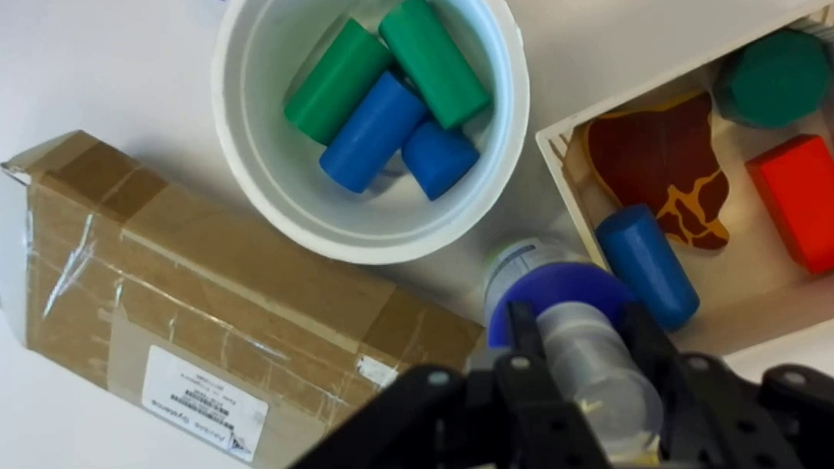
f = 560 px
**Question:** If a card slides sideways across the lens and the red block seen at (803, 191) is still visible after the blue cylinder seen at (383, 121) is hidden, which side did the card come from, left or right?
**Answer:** Left.

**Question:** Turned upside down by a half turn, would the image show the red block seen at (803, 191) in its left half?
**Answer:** Yes.

